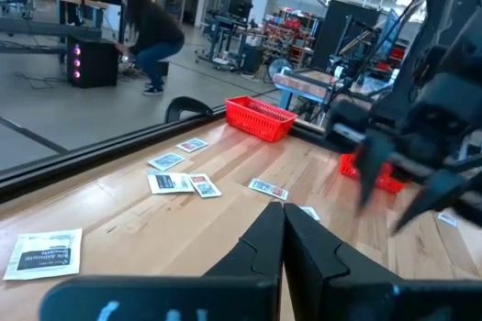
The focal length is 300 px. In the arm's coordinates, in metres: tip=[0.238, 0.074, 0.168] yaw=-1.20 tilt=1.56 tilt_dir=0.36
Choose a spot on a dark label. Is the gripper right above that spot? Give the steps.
Dark label: pixel (53, 257)
Spot straight below the gripper: below the picture
Offset right in the picture ≈ -0.158 m
Offset up in the picture ≈ 0.118 m
Picture right, in the arm's axes = (cos(yaw), sin(yaw)) = (cos(-1.20), sin(-1.20)) = (0.362, -0.932)
Picture up, in the arm's axes = (-sin(yaw), cos(yaw)) = (0.932, 0.362)
Move = offset right · picture right + offset up · picture up = -0.158 · (0.362, -0.932) + 0.118 · (0.932, 0.362) = (0.053, 0.190) m
Target = tip + move = (0.238, 0.074) + (0.053, 0.190) = (0.291, 0.264) m
Distance to move = √(0.053² + 0.190²) = 0.197 m
Lined up (within 0.02 m)? 0.197 ≥ 0.02, so no
